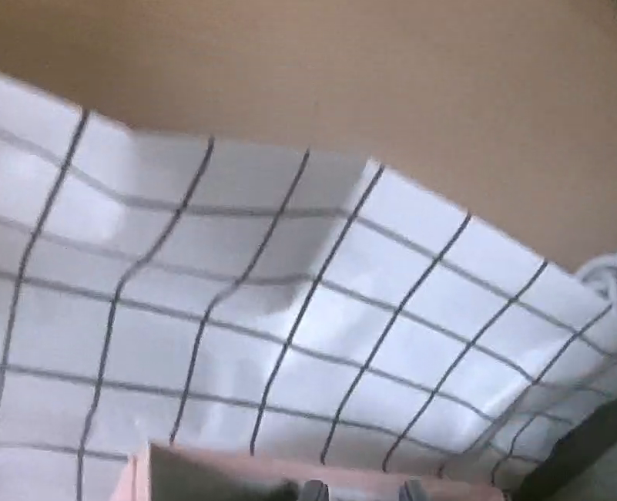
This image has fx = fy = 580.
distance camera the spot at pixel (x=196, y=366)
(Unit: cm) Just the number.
28.2

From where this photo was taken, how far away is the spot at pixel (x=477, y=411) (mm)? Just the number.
328

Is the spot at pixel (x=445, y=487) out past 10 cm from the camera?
Yep

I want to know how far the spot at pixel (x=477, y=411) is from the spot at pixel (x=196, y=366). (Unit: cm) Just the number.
17.0

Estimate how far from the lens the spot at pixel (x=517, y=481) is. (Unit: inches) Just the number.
13.8

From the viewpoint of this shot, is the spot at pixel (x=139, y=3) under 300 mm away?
Yep

